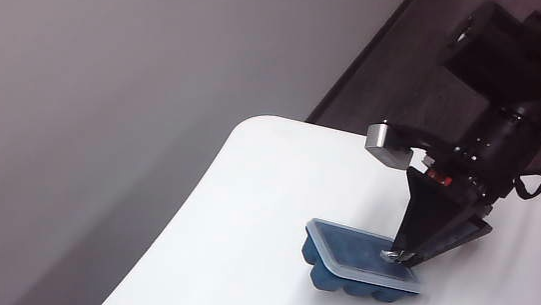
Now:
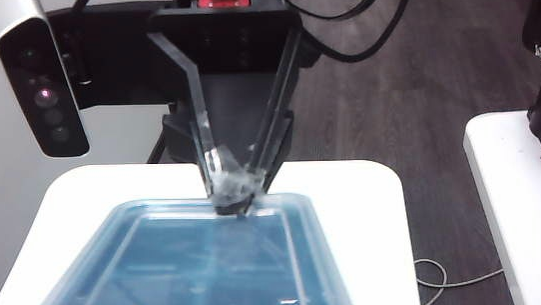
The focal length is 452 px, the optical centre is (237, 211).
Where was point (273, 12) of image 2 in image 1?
moved
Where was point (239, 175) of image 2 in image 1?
moved
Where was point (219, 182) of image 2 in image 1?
moved
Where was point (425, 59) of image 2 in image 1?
out of view
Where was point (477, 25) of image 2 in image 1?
out of view
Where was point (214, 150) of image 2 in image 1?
moved
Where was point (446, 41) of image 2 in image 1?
out of view
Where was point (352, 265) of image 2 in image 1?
out of view
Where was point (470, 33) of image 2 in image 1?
out of view
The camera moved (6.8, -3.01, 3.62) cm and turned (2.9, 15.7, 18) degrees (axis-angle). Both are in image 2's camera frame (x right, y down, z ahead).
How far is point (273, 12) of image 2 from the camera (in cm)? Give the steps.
Same point in image 1: it moved, so can't triangulate
Estimated depth ≈ 16.9 cm
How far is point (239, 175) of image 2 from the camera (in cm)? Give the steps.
Same point in image 1: it moved, so can't triangulate
Estimated depth ≈ 15.8 cm
